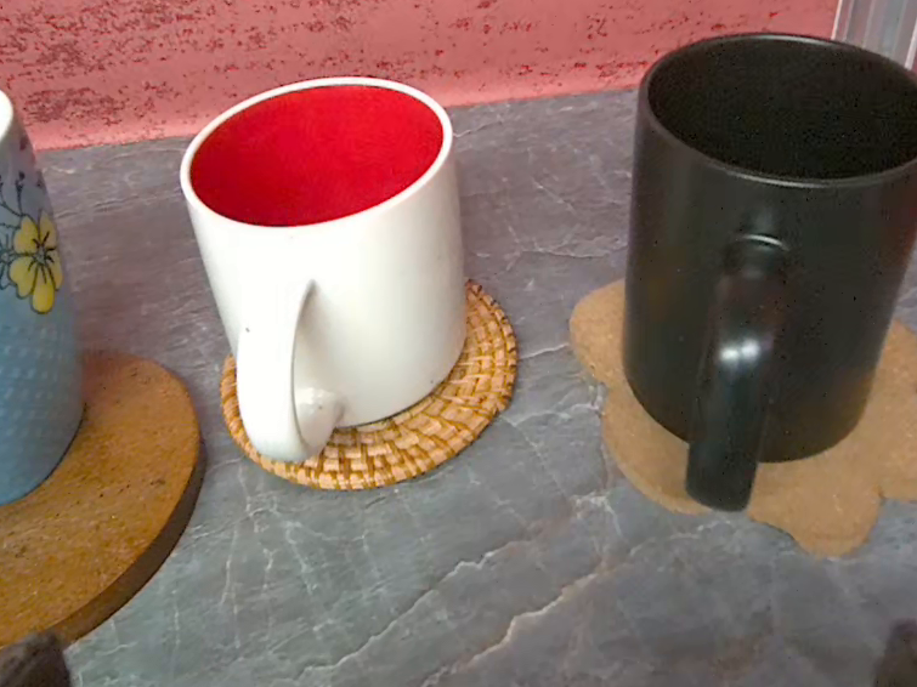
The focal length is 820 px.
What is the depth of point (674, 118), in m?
0.258
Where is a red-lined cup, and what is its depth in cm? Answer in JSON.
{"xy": [322, 168], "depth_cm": 29.5}
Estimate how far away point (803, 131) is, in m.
0.265
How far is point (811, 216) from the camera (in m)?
0.200
